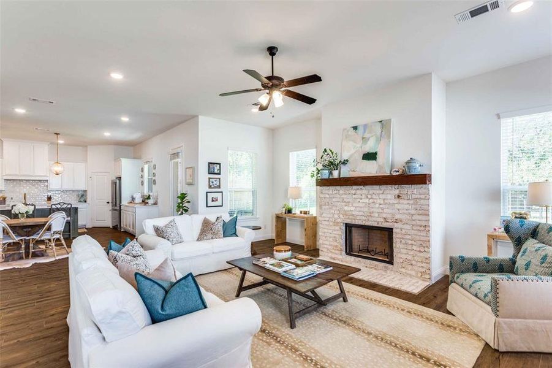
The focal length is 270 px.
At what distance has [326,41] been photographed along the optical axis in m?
2.99

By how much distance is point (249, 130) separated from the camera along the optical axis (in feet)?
22.2

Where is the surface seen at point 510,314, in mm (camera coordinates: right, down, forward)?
(1941, 1082, 2242)

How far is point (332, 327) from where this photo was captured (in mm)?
2615

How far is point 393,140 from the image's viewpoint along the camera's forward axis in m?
4.26

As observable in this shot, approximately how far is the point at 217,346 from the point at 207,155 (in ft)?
15.8

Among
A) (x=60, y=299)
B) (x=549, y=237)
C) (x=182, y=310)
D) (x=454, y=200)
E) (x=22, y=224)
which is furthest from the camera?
(x=22, y=224)

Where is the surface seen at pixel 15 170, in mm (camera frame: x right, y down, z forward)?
(-7852, -415, 8156)

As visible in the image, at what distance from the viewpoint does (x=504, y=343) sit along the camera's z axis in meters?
2.23

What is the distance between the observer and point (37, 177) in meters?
8.54

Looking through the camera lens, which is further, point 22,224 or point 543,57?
point 22,224

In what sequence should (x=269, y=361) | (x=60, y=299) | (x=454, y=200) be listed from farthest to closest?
(x=454, y=200), (x=60, y=299), (x=269, y=361)

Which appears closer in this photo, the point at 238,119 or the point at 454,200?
the point at 454,200

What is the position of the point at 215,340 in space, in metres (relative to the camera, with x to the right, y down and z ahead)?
(-0.34, 0.88, 1.53)

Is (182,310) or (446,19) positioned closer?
(182,310)

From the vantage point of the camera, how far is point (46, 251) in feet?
19.0

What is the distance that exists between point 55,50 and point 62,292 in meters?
2.99

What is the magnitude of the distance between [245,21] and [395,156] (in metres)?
2.94

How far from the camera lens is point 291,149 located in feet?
22.1

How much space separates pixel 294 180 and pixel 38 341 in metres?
5.21

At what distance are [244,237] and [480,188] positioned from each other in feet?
12.1

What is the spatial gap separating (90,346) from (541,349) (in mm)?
3247

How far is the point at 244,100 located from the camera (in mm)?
4906
